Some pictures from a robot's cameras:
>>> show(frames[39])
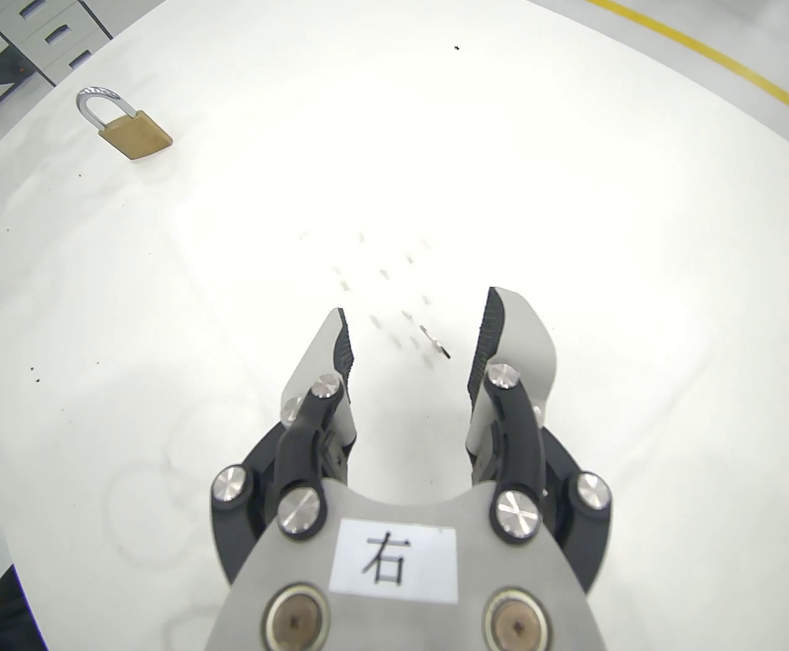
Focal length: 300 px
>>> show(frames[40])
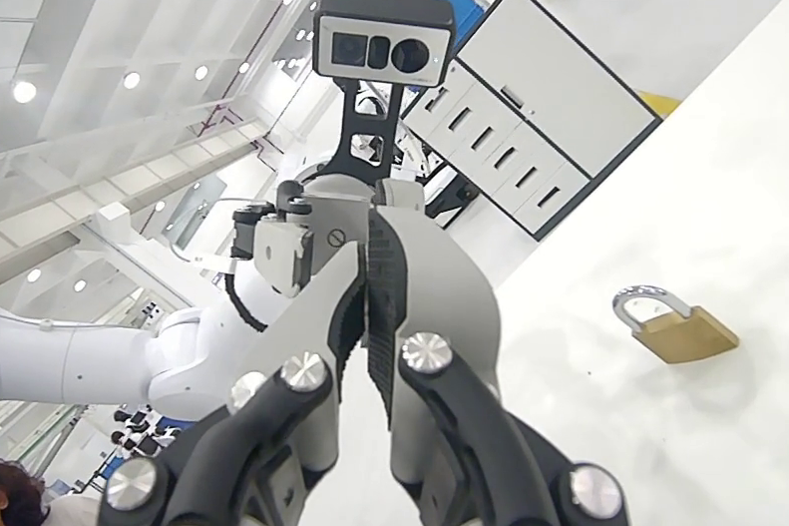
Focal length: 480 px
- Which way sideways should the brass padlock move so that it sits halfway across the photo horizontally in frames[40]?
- Left.
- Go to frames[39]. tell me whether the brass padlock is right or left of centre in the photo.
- Left.
